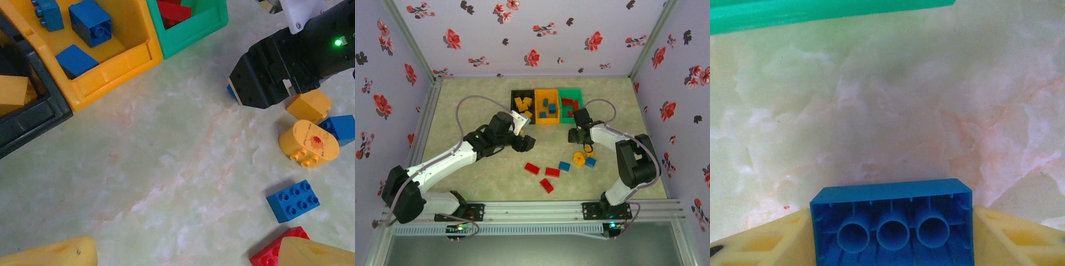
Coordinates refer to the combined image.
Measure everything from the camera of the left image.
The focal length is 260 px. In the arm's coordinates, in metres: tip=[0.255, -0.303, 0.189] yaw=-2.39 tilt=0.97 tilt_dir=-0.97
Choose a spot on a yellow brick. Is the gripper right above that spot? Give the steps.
Yellow brick: pixel (308, 105)
Going straight down, the gripper lands at: (146, 258)
Offset right in the picture ≈ 0.188 m
Offset up in the picture ≈ 0.185 m
Picture right, in the arm's axes = (cos(yaw), sin(yaw)) = (cos(-2.39), sin(-2.39)) = (-0.731, -0.683)
Picture up, in the arm's axes = (-sin(yaw), cos(yaw)) = (0.683, -0.731)
Move = offset right × picture right + offset up × picture up = 0.188 × (-0.731, -0.683) + 0.185 × (0.683, -0.731) = (-0.011, -0.264) m
Target = tip + move = (0.255, -0.303) + (-0.011, -0.264) = (0.244, -0.567) m
Length of the move = √((-0.011)² + (-0.264)²) = 0.264 m
Lined up (within 0.02 m)? 0.264 ≥ 0.02, so no
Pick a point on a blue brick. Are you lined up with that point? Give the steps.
Blue brick: pixel (293, 200)
Going straight down, the gripper lands at: (146, 258)
Offset right in the picture ≈ 0.154 m
Offset up in the picture ≈ 0.063 m
Picture right, in the arm's axes = (cos(yaw), sin(yaw)) = (cos(-2.39), sin(-2.39)) = (-0.731, -0.683)
Picture up, in the arm's axes = (-sin(yaw), cos(yaw)) = (0.683, -0.731)
Move = offset right × picture right + offset up × picture up = 0.154 × (-0.731, -0.683) + 0.063 × (0.683, -0.731) = (-0.070, -0.151) m
Target = tip + move = (0.255, -0.303) + (-0.070, -0.151) = (0.185, -0.454) m
Length of the move = √((-0.070)² + (-0.151)²) = 0.166 m
Lined up (within 0.02 m)? 0.166 ≥ 0.02, so no
